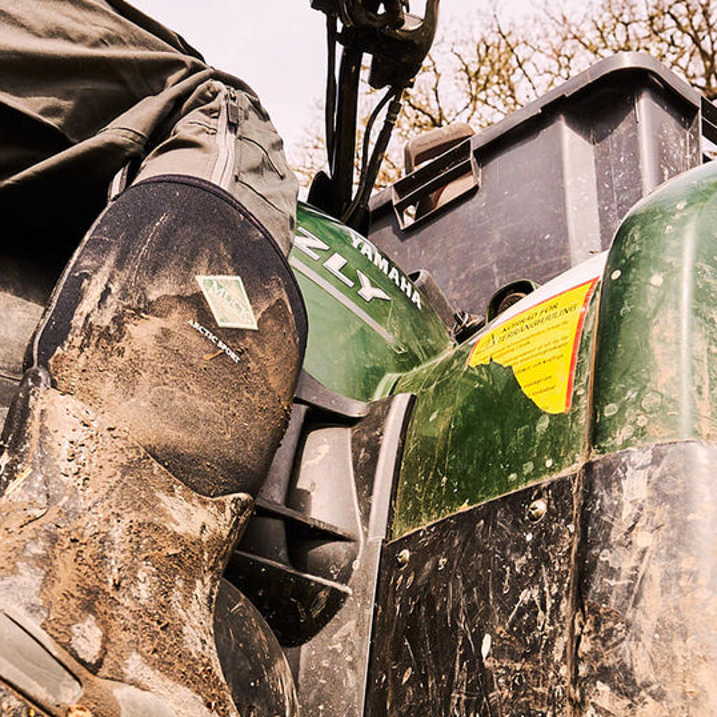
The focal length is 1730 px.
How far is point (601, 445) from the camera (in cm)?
113.3
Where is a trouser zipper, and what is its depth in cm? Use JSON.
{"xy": [227, 140], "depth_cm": 117.2}
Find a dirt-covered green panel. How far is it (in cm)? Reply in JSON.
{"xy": [500, 404], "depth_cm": 124.0}
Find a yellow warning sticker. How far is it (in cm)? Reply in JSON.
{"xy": [540, 347], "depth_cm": 122.7}
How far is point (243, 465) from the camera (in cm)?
107.2
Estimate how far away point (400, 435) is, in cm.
134.5
